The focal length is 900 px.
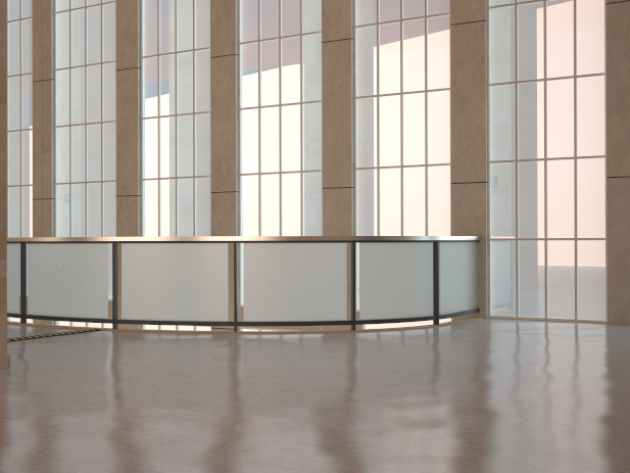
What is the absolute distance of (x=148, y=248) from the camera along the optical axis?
16775 millimetres

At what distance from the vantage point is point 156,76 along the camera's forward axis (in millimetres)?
24447

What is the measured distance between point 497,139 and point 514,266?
276 cm

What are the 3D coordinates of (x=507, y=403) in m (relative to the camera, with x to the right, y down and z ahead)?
(1.99, 1.72, 9.41)

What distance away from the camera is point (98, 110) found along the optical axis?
25.5m

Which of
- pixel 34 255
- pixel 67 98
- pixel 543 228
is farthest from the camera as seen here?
pixel 67 98

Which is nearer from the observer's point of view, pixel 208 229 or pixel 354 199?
pixel 354 199

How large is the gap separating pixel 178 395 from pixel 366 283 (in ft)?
24.7

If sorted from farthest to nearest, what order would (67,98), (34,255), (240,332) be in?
(67,98) > (34,255) > (240,332)

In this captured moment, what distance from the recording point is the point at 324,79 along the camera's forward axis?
21674mm

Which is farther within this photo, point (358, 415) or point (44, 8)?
point (44, 8)

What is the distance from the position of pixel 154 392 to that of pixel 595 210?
11.7 meters

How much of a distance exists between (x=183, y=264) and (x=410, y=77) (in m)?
7.44

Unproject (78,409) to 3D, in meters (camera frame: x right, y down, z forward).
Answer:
(-2.38, 1.73, 8.99)

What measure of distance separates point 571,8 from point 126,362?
12077 millimetres

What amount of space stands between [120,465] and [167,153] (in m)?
18.1

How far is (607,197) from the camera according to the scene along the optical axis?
60.4 ft

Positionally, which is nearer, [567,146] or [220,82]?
[567,146]

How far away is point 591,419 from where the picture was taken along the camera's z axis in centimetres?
857

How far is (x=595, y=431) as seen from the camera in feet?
26.3

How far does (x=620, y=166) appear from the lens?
18287 mm

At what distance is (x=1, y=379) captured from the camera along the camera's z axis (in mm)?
10905

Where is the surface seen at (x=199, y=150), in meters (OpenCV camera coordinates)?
(-3.04, -2.26, 23.72)
